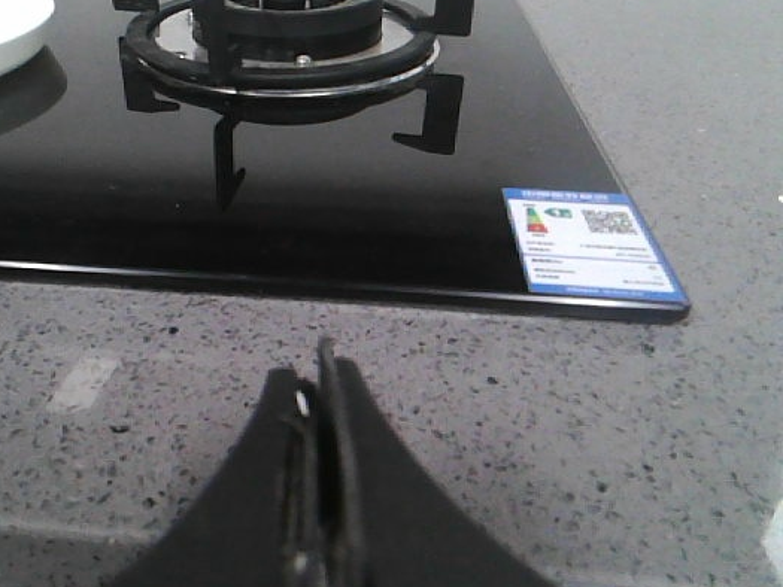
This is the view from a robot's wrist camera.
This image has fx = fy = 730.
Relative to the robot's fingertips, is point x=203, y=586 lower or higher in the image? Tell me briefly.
Point x=203, y=586 is lower in the image.
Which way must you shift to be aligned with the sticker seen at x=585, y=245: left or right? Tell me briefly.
My answer: right.
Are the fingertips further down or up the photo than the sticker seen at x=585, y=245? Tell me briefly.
The fingertips are further down in the photo.
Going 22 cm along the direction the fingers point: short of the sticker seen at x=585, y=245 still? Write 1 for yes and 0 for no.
0
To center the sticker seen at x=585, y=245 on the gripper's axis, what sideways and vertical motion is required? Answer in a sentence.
The gripper should go 9.1 cm to the right and 2.3 cm down.
